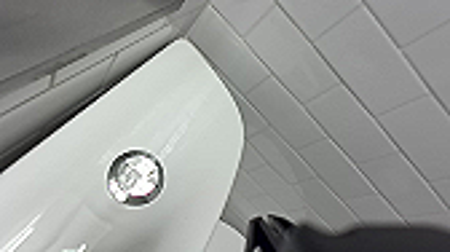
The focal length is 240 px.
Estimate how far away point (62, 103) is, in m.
0.239
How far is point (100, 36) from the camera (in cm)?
18.9
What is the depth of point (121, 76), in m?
0.312
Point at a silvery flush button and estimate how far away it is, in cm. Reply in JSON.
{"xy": [137, 172], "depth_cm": 24.9}
